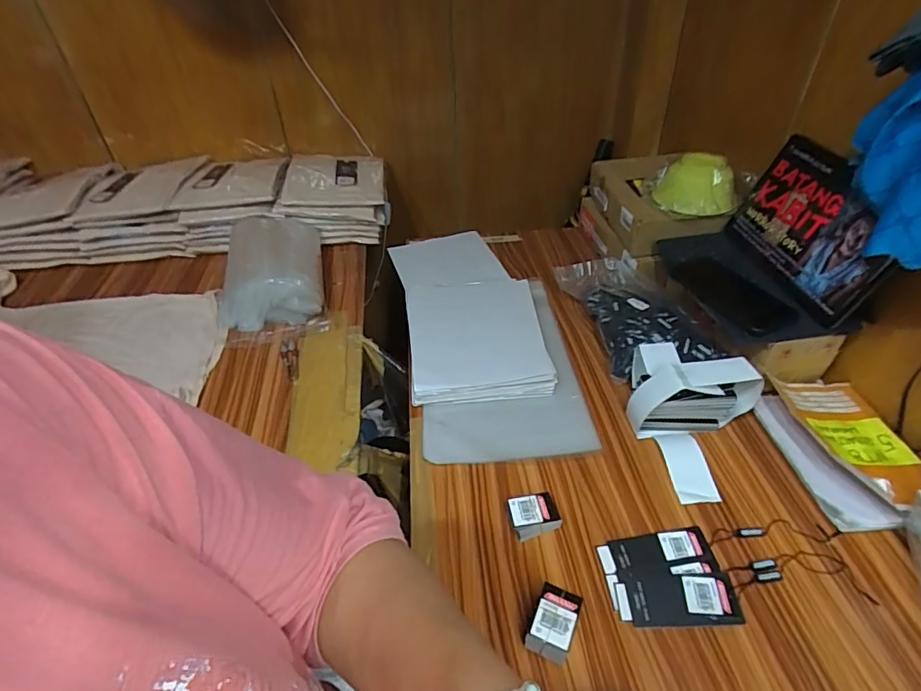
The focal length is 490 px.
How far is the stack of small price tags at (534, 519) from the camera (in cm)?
56.4
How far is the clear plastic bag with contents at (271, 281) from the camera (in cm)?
93.3
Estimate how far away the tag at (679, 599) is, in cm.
49.7
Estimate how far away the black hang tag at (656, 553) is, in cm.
53.5
